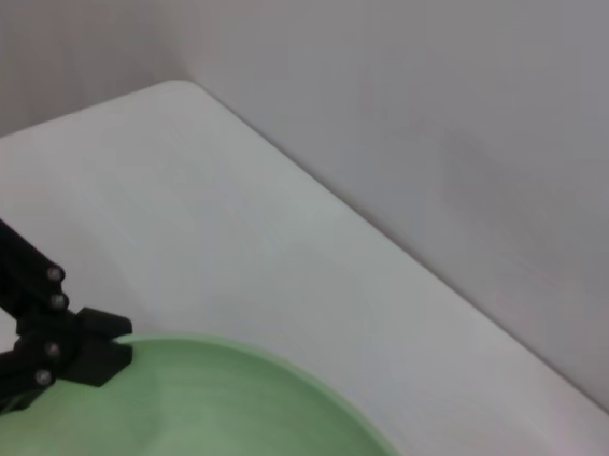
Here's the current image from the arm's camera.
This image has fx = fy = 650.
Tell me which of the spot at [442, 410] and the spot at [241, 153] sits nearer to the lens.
The spot at [442, 410].
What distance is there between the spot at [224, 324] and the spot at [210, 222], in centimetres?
Approx. 12.1 centimetres.
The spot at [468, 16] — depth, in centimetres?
Approx. 42.9 centimetres.
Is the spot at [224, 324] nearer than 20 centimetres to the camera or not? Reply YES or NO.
NO.
